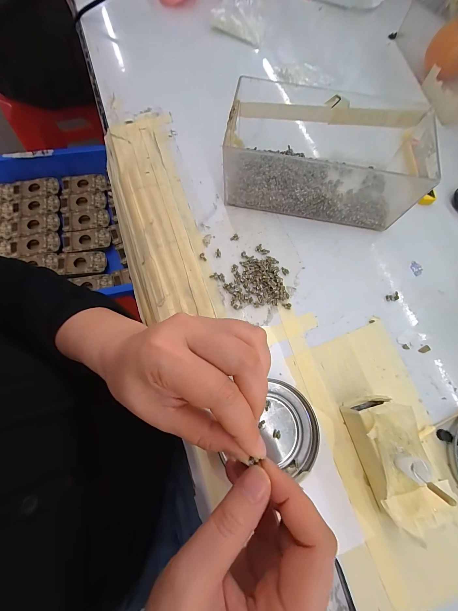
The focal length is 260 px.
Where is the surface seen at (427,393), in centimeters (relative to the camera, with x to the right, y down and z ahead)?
(17.3, 7.7, 22.4)

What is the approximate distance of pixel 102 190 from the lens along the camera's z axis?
61.1 centimetres

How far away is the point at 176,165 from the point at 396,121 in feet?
0.74

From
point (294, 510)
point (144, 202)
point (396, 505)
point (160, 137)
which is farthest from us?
point (160, 137)

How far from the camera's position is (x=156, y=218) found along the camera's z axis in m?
0.26

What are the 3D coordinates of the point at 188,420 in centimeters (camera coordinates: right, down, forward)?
(-2.3, 6.6, 14.8)

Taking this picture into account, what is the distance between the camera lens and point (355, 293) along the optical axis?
0.25 metres

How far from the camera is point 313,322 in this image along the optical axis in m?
0.24

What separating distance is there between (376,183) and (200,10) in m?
0.38

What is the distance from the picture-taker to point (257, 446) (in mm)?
136

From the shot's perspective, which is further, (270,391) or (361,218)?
(361,218)

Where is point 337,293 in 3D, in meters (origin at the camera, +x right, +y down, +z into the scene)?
(0.106, -0.012, 0.251)

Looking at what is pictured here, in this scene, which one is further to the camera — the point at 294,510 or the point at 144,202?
the point at 144,202

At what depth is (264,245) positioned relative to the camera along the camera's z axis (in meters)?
0.26

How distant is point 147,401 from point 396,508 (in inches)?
6.89

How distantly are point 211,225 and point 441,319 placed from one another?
0.801ft

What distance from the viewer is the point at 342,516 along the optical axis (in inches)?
7.63

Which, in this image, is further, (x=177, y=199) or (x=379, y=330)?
(x=177, y=199)

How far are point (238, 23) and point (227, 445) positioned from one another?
0.52 m

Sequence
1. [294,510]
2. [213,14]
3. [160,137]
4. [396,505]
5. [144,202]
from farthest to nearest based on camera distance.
[213,14]
[160,137]
[144,202]
[396,505]
[294,510]

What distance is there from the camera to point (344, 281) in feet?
0.84

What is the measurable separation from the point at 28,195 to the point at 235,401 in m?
0.73

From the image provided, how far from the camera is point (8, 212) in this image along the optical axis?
0.58 metres
